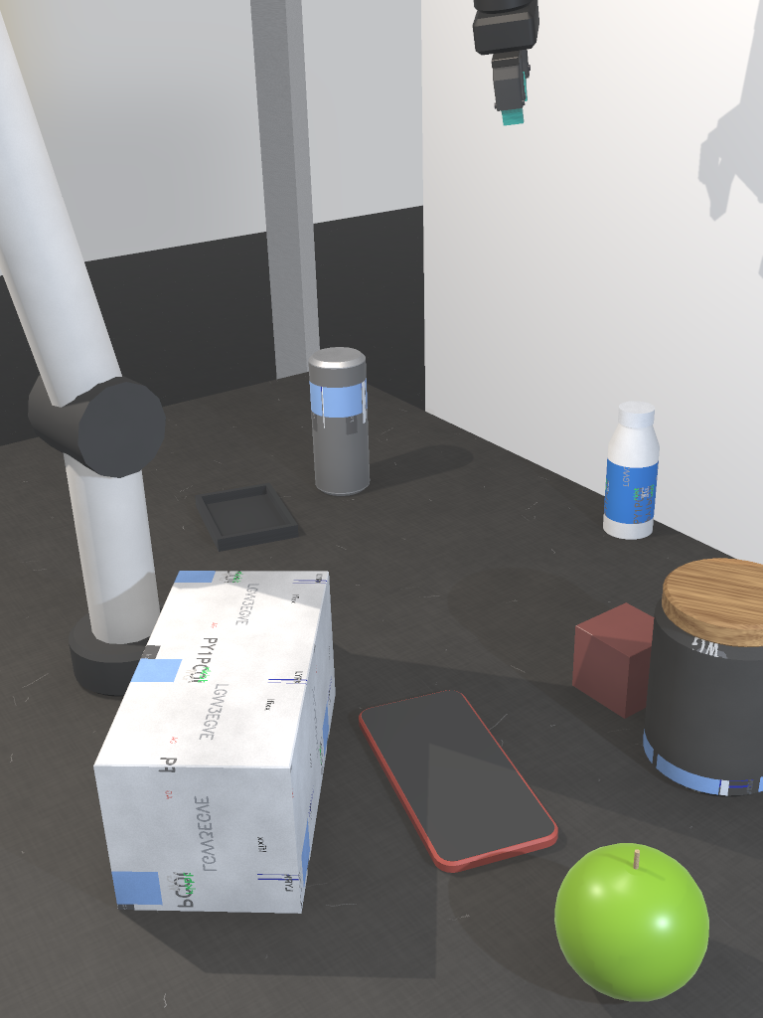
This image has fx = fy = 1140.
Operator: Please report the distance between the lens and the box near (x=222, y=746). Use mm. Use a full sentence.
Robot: Measured from the camera, the box near (x=222, y=746) is 588 mm away.
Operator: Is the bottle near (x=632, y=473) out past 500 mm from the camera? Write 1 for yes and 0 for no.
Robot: 1
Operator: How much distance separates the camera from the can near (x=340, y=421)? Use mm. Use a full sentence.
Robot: The can near (x=340, y=421) lies at roughly 1053 mm from the camera.
